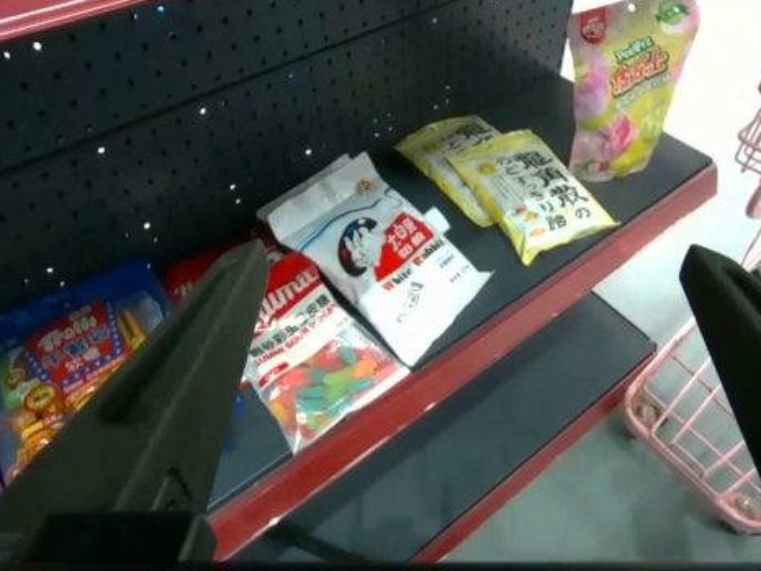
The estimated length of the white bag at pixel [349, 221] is 0.207 meters.
